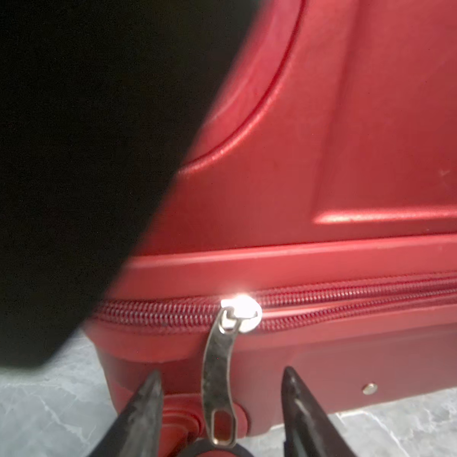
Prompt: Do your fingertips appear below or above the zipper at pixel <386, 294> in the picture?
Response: The fingertips appear below the zipper at pixel <386, 294> in the picture.

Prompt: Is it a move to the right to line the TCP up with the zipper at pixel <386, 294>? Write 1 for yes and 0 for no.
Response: 1

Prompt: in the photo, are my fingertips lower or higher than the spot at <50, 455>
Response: The fingertips are higher in the photo.

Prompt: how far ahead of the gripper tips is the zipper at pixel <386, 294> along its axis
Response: Estimated 0.7 in.

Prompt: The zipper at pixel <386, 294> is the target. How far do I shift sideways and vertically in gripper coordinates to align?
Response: Move 2.6 in to the right and 0.8 in up.

